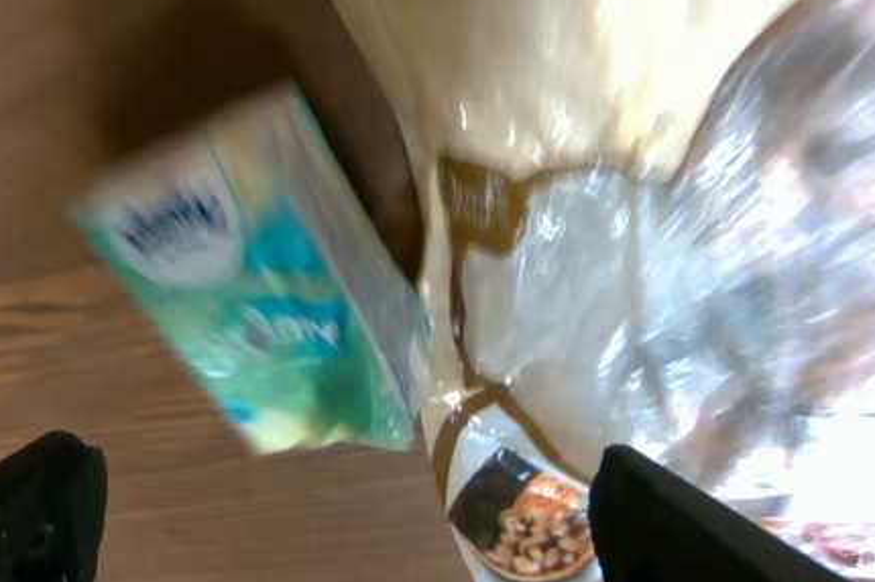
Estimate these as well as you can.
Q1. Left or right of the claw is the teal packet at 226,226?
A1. left

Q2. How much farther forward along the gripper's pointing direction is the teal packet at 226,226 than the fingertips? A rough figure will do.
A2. 4 centimetres

